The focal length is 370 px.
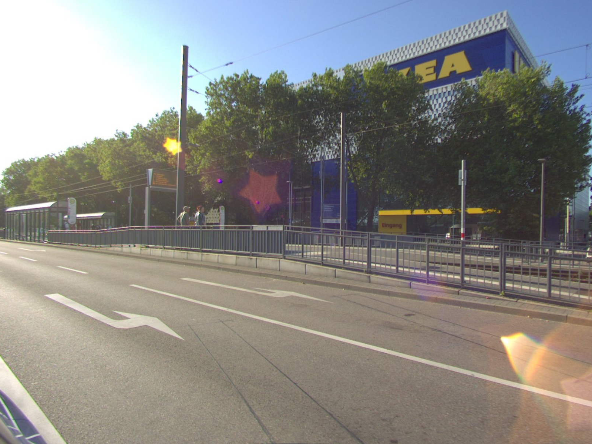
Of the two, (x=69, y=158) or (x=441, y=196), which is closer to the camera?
(x=441, y=196)

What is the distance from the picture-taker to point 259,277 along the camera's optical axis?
33.8 ft

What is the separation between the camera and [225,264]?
1218 cm

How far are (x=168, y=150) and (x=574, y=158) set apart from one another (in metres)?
44.7

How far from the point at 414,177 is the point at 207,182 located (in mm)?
23498

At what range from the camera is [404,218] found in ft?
204

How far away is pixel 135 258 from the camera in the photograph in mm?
15808

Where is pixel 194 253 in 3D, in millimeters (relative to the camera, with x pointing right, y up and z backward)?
(-3883, -1159, -14121)

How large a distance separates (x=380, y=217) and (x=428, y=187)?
2353 centimetres

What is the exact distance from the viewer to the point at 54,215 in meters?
27.5

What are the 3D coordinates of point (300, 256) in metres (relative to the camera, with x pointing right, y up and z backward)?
(0.15, -1.11, -12.11)

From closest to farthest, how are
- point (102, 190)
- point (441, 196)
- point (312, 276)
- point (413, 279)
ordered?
point (413, 279) < point (312, 276) < point (441, 196) < point (102, 190)

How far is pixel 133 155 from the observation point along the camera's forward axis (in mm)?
52896

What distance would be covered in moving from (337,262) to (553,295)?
482 centimetres

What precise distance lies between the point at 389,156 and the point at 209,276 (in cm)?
3054

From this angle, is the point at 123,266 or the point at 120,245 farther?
the point at 120,245

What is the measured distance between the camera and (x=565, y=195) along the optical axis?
31966 mm

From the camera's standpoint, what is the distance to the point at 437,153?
1650 inches

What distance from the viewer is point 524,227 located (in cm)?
3157

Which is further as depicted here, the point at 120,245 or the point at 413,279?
the point at 120,245

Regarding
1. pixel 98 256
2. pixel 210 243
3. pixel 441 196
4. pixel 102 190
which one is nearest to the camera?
pixel 210 243

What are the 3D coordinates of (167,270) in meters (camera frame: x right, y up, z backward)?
(-4.33, -1.58, -12.41)

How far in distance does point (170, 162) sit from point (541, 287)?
159ft
